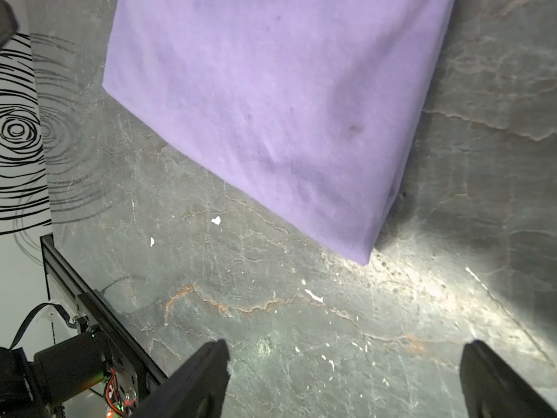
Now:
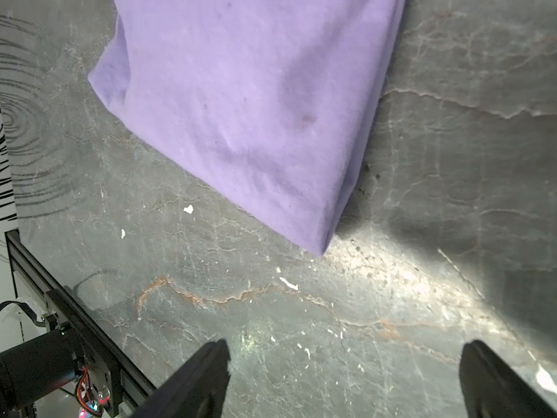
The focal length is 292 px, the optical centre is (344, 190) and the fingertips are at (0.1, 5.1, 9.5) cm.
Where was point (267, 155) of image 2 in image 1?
[311, 165]
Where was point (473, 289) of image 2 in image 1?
[502, 308]
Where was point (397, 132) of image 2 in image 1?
[424, 152]
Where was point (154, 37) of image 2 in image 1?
[192, 48]
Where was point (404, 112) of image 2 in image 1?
[432, 132]
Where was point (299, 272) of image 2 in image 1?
[324, 285]
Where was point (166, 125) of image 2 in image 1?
[204, 135]
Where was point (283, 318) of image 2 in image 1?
[307, 329]
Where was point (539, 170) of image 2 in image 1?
out of view
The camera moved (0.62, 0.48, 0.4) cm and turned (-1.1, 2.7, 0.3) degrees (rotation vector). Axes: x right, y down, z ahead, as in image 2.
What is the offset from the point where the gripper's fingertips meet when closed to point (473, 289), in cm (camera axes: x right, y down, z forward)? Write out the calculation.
Same point in image 1: (502, 308)
Lens distortion: small, but non-square pixels can throw off triangulation
Depth ≈ 11.5 cm
Right of the camera ≈ 5.1 cm
Down from the camera ≈ 3.7 cm
Offset = (right, down, depth) − fingertips = (5.1, 3.7, 11.5) − (0.1, 5.1, 9.5) = (5.0, -1.4, 2.0) cm
Between the fingers? no
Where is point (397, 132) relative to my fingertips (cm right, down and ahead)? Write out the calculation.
Same point in image 1: (424, 152)
Lens distortion: small
With the camera's turn undone = (424, 152) rotated by (1.1, -2.7, -0.3) degrees = (409, 146)
Parallax in y = 146 − 132 = 14 px
Pixels from centre = 146 − 190 = -44 px
Depth = (focal length × move down − pixels from centre × move ahead) ÷ parallax = (292 × 0.48 − (-44) × 0.4) ÷ 14 = (140.16 − (-17.6)) ÷ 14 = 157.76 ÷ 14 = 11.3 cm
Right of the camera ≈ 2.0 cm
Down from the camera ≈ -2.1 cm
Offset = (right, down, depth) − fingertips = (2.0, -2.1, 11.3) − (0.1, 5.1, 9.5) = (1.9, -7.2, 1.8) cm
Between the fingers? no
